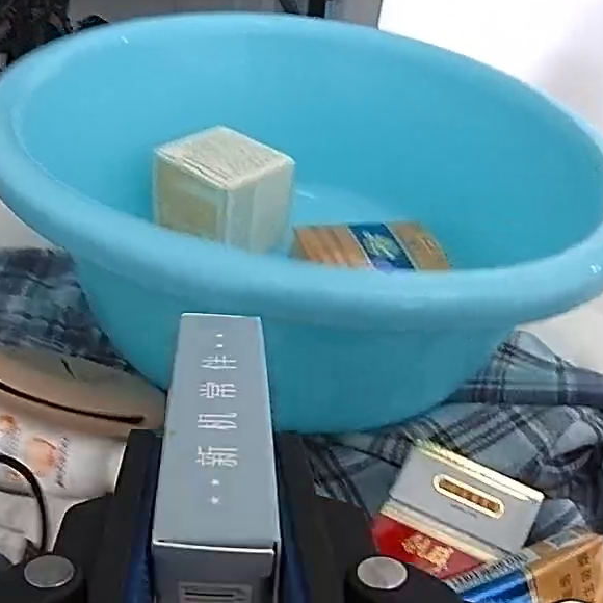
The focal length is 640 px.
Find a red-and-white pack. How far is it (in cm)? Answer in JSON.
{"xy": [454, 507], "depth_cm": 20.8}
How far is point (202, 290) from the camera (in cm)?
16.9
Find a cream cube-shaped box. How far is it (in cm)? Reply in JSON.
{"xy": [223, 188], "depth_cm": 32.8}
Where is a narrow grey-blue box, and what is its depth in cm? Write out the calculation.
Location: (217, 455)
Edge pixels: (156, 495), (278, 506)
Apparent size = sqrt((278 - 156)^2 + (506 - 495)^2) = 122 px
Real size ≈ 1.8 cm
Distance = focal length * real size / apparent size = 640 * 1.8 / 122 = 9.4 cm
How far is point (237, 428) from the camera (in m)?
0.107
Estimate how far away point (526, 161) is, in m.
0.323
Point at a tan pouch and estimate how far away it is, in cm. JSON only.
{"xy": [59, 393], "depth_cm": 22.6}
